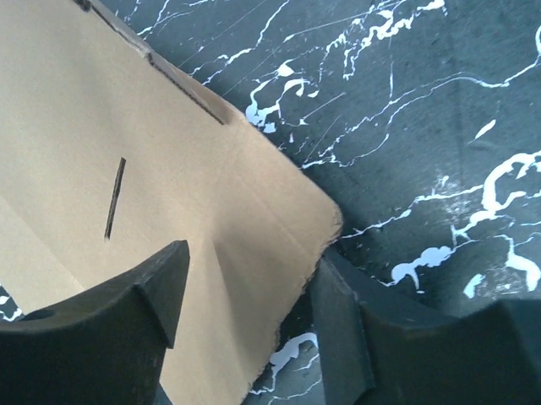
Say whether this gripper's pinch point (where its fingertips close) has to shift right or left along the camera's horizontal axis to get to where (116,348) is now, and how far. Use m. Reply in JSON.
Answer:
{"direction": "left", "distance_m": 0.020}

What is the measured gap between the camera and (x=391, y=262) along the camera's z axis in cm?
17.5

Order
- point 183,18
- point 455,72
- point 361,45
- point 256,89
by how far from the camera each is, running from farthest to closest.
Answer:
1. point 183,18
2. point 256,89
3. point 361,45
4. point 455,72

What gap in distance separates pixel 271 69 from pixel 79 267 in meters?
0.182

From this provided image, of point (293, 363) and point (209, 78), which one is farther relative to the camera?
point (209, 78)

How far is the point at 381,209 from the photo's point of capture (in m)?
0.180

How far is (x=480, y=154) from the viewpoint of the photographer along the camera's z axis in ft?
0.536

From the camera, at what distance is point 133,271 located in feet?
0.358

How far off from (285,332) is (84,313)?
0.137 metres

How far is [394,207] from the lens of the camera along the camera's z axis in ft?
0.582

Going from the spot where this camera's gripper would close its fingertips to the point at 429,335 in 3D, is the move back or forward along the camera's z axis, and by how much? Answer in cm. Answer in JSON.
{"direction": "back", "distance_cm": 10.6}

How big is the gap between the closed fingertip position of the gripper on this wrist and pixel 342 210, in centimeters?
6.3

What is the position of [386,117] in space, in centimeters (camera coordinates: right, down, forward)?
(5.8, -4.2, 18.3)

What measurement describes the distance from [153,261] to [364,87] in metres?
0.137

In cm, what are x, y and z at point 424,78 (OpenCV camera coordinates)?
(7.4, -6.0, 17.7)

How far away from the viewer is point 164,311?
10.3 cm

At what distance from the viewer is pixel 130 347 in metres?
0.078

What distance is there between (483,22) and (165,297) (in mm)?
180

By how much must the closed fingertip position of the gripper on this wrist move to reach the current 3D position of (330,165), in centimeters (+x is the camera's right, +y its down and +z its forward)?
(4.2, -3.8, 4.4)

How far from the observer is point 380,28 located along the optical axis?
189mm

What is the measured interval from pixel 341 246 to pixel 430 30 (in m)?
0.114

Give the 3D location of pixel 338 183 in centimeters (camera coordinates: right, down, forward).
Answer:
(3.5, -1.0, 19.0)

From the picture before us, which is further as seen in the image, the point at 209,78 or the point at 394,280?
the point at 209,78

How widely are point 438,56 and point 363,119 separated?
0.045 metres

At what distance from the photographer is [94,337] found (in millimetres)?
61

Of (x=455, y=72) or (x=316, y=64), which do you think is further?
(x=316, y=64)

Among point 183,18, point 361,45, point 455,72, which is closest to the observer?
point 455,72
